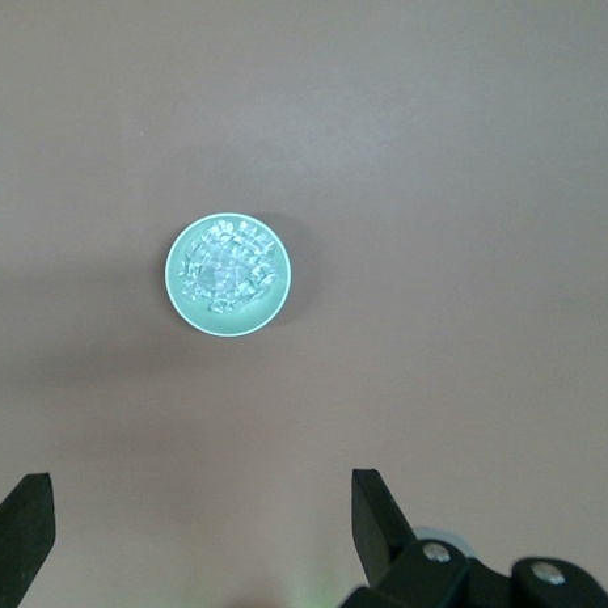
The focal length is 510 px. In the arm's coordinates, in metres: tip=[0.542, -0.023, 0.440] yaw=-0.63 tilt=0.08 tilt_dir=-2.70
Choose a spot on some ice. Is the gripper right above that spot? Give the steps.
Ice: pixel (228, 265)
Spot straight below the gripper: (236, 280)
Error right in the picture ~ -0.008 m
Error up in the picture ~ 0.018 m
Picture right, in the arm's axes = (cos(yaw), sin(yaw)) = (cos(-0.63), sin(-0.63)) = (0.808, -0.589)
Picture up, in the arm's axes = (-sin(yaw), cos(yaw)) = (0.589, 0.808)
Move = error right * picture right + error up * picture up = -0.008 * (0.808, -0.589) + 0.018 * (0.589, 0.808) = (0.004, 0.019) m
Target = tip + move = (0.542, -0.023) + (0.004, 0.019) = (0.546, -0.004) m
Distance to move = sqrt(0.004**2 + 0.019**2) = 0.019 m
Lined up (within 0.02 m)? 0.019 < 0.02, so yes
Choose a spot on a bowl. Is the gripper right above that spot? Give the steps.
Bowl: pixel (173, 291)
Spot straight below the gripper: (236, 280)
Error right in the picture ~ -0.069 m
Error up in the picture ~ -0.009 m
Picture right, in the arm's axes = (cos(yaw), sin(yaw)) = (cos(-0.63), sin(-0.63)) = (0.808, -0.589)
Picture up, in the arm's axes = (-sin(yaw), cos(yaw)) = (0.589, 0.808)
Move = error right * picture right + error up * picture up = -0.069 * (0.808, -0.589) + (-0.009) * (0.589, 0.808) = (-0.061, 0.033) m
Target = tip + move = (0.542, -0.023) + (-0.061, 0.033) = (0.481, 0.010) m
Distance to move = sqrt((-0.061)**2 + 0.033**2) = 0.069 m
Lined up (within 0.02 m)? 0.069 >= 0.02, so no
